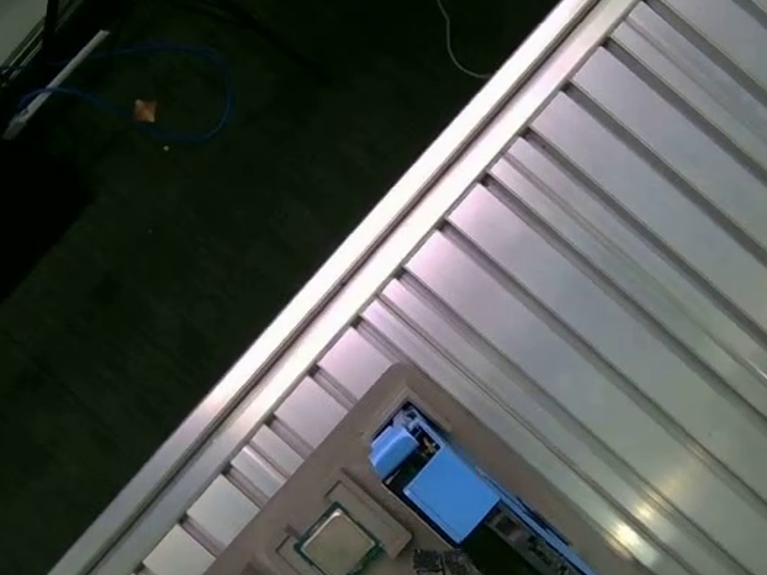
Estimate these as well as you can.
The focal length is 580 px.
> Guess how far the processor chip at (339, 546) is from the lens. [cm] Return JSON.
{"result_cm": 32.6}
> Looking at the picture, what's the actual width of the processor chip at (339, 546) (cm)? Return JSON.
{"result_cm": 3.5}
